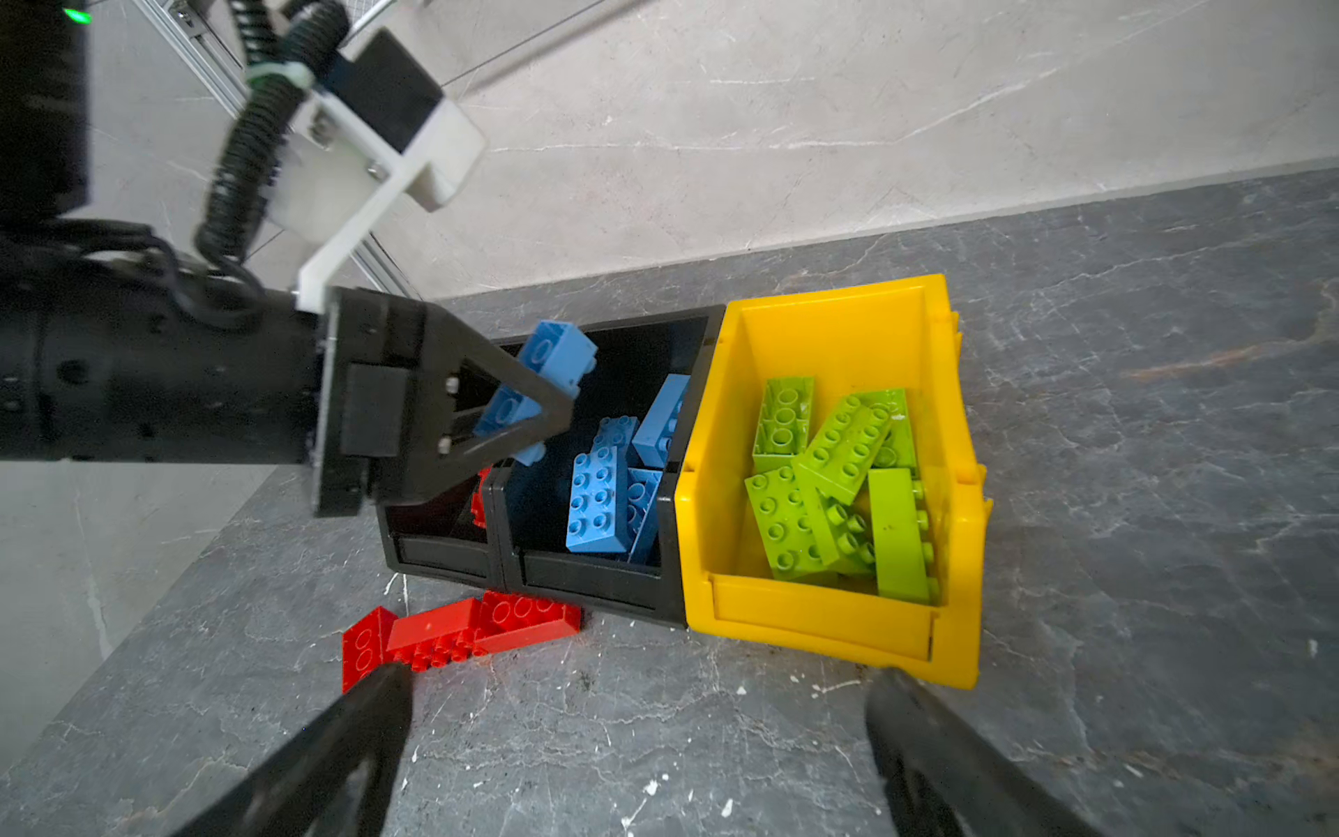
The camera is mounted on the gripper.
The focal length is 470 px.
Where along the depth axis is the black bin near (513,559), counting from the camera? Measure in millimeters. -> About 280 mm
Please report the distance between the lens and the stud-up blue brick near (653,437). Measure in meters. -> About 0.31 m
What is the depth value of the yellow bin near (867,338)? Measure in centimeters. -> About 28 cm
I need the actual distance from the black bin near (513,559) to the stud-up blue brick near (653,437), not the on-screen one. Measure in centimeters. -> About 11 cm
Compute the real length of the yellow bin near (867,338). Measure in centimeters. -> About 18 cm
